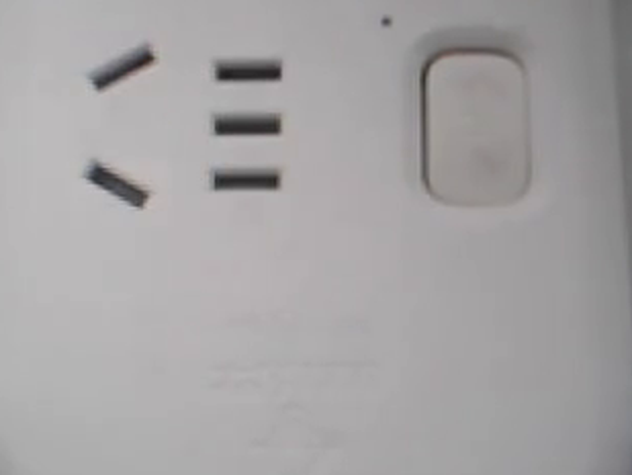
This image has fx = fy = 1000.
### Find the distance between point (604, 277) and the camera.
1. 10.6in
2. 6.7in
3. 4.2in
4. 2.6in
3. 4.2in

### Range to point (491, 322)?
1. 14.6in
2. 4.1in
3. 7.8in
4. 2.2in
2. 4.1in

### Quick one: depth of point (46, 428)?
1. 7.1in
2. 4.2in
2. 4.2in

